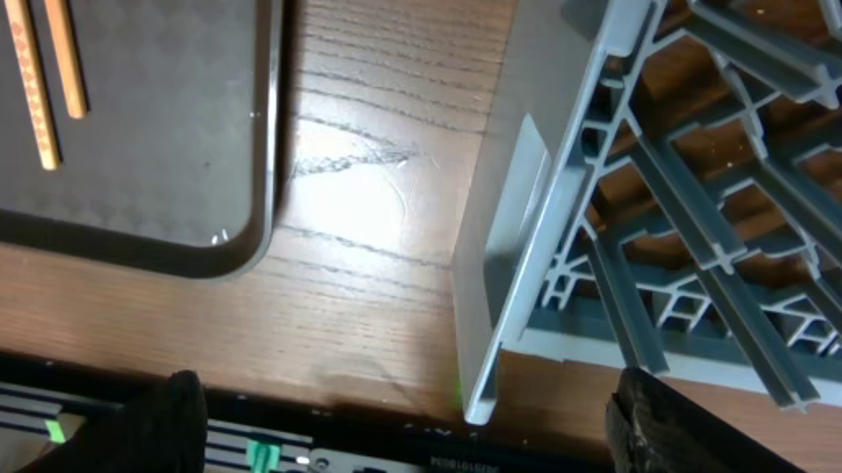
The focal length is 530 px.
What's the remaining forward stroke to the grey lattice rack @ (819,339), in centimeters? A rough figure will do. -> 14 centimeters
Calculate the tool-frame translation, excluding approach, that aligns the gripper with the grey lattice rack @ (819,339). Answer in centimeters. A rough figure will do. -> right by 21 centimeters; down by 9 centimeters
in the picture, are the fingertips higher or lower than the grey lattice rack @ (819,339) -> lower
